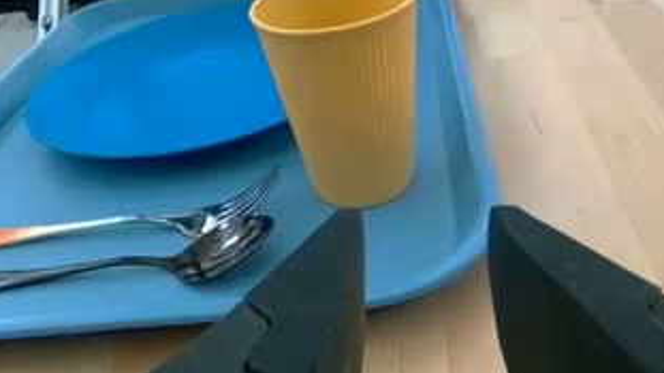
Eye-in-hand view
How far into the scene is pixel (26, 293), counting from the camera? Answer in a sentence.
Looking through the camera, pixel (26, 293) is about 13.8 inches away.

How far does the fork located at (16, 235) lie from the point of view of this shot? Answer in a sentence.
From where the picture was taken, the fork located at (16, 235) is about 15.1 inches away.

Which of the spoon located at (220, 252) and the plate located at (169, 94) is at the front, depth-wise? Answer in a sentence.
Of the plate located at (169, 94) and the spoon located at (220, 252), the one nearer the lens is the spoon.

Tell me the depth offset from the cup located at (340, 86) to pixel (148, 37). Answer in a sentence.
The camera's distance to pixel (148, 37) is greater than its distance to the cup located at (340, 86) by 11.6 inches.

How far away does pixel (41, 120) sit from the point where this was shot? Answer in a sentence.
By my estimate, pixel (41, 120) is 18.7 inches from the camera.

